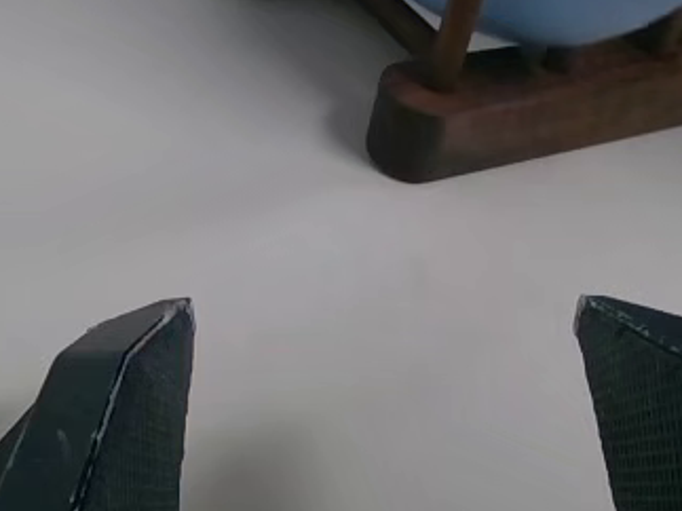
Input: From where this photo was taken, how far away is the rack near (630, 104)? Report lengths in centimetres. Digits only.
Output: 22
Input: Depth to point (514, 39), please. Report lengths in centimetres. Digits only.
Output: 19
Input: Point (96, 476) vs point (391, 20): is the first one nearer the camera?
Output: Yes.
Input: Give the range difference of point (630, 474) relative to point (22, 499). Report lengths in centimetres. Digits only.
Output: 3
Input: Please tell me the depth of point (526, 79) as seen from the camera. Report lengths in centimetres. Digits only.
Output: 20
